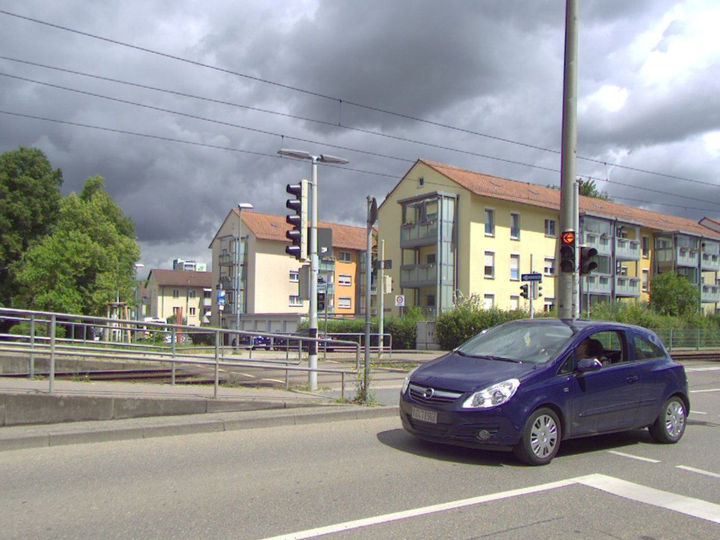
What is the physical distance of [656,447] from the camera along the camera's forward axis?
721cm

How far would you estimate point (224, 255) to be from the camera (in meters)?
63.3

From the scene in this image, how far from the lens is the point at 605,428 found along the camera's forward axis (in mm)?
6789

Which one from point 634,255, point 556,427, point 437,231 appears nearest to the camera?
point 556,427

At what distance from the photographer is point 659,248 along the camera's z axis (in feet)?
167

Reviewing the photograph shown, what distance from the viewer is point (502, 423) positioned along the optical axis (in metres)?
6.35

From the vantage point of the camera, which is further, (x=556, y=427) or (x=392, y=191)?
(x=392, y=191)

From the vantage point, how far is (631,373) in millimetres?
7287

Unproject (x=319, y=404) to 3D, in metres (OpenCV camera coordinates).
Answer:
(-0.58, 1.84, 8.25)

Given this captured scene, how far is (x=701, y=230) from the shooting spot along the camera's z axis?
195 feet

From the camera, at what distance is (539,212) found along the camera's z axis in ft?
139

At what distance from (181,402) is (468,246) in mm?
31924

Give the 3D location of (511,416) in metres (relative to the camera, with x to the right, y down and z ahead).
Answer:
(1.58, 1.48, 6.32)

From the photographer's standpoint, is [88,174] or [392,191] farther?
[88,174]

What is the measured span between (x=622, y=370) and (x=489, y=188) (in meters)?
33.9

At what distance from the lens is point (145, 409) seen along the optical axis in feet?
22.7

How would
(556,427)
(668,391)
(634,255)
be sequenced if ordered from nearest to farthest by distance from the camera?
(556,427) → (668,391) → (634,255)

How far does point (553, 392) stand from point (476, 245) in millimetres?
32283

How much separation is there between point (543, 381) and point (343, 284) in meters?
63.9

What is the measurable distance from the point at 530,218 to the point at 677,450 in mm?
35833

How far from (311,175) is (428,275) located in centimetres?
2729

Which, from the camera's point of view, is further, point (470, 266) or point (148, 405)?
point (470, 266)

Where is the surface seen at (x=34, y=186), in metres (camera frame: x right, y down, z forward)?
(-30.24, -7.53, 51.64)
